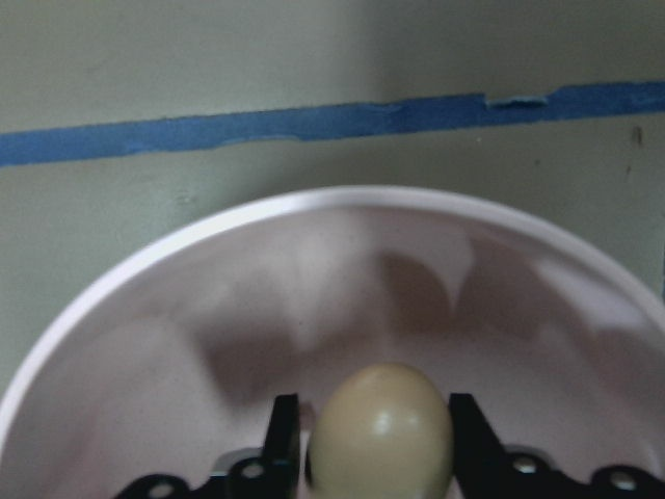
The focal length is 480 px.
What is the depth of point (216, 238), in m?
0.146
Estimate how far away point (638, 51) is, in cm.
14.2
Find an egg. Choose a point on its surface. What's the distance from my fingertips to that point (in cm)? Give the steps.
Where the fingertips would meet: pixel (372, 424), depth ≈ 16.0 cm
Egg: pixel (381, 434), depth ≈ 12.7 cm
Forward = object depth − fingertip depth = 12.7 − 16.0 = -3.3 cm
Right of the fingertips ≈ 0.0 cm
Down from the fingertips ≈ -0.9 cm
Straight-line distance = √(forward² + right² + down²) = √((-3.3)² + 0.0² + (-0.9)²) = 3.4 cm
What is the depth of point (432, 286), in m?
0.152
